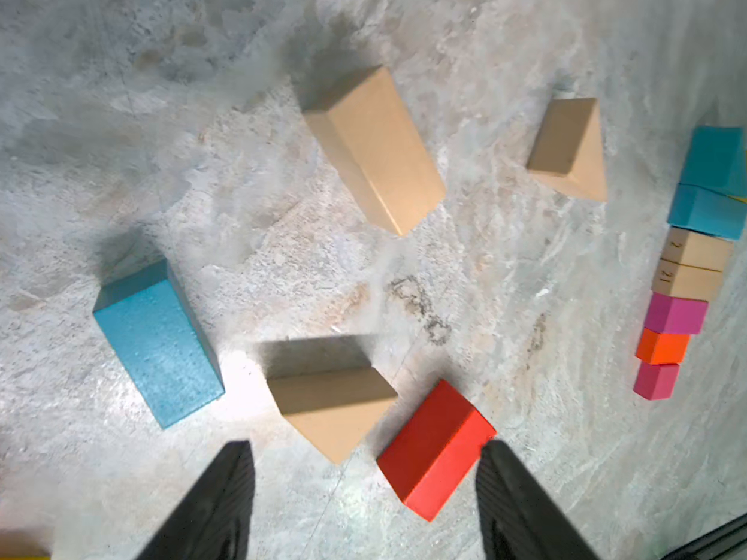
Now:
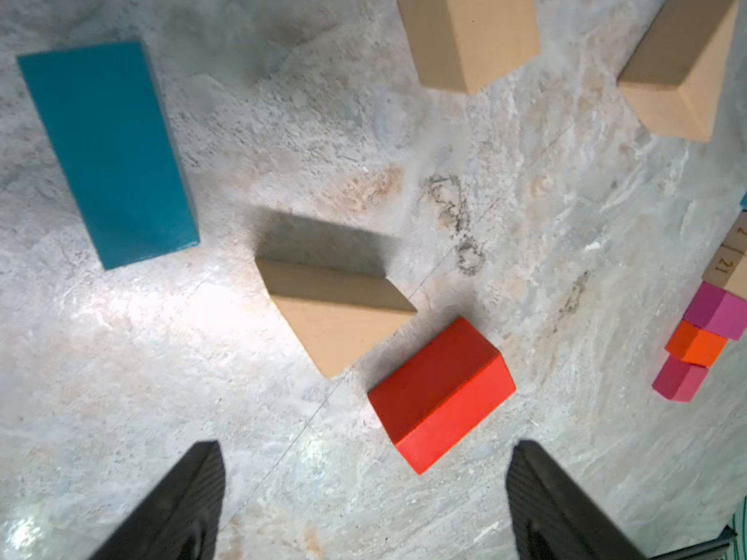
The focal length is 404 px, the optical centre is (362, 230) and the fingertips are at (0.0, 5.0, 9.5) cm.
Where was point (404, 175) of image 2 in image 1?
[370, 287]
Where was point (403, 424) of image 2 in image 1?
[408, 482]
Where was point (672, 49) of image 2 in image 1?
[559, 143]
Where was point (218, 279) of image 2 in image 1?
[240, 403]
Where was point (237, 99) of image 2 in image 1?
[235, 274]
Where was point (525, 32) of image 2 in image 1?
[433, 184]
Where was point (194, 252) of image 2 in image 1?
[221, 393]
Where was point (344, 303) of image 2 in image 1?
[337, 405]
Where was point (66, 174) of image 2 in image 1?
[123, 361]
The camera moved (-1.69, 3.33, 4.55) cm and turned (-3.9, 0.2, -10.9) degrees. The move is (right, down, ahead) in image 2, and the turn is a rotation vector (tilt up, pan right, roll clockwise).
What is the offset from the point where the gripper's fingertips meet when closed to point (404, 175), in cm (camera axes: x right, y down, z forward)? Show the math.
Match in image 1: (370, 287)
Lens distortion: small, but non-square pixels can throw off triangulation
Depth ~ 15.7 cm
Right of the camera = (x - centre x) * depth / focal length = (404 - 362) * 15.7 / 404 = 1.6 cm
Down from the camera = (y - centre y) * depth / focal length = (175 - 230) * 15.7 / 404 = -2.1 cm
Offset = (right, down, depth) - fingertips = (1.6, -2.1, 15.7) - (0.0, 5.0, 9.5) = (1.6, -7.1, 6.2) cm
Between the fingers? no
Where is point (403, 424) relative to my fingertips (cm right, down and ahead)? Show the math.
Match in image 1: (408, 482)
Lens distortion: small, but non-square pixels can throw off triangulation
Depth ~ 17.1 cm
Right of the camera ~ 1.8 cm
Down from the camera ~ 7.7 cm
Offset = (right, down, depth) - fingertips = (1.8, 7.7, 17.1) - (0.0, 5.0, 9.5) = (1.8, 2.7, 7.6) cm
Between the fingers? no
